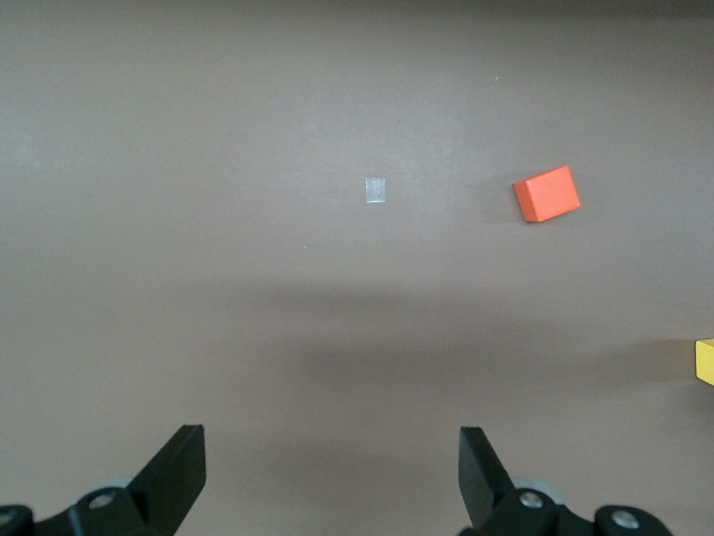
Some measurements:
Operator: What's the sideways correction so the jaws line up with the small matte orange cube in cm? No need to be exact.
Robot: Right by 22 centimetres
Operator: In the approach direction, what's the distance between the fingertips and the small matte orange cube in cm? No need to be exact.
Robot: 33 centimetres
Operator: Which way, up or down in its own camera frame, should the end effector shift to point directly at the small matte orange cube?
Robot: Up
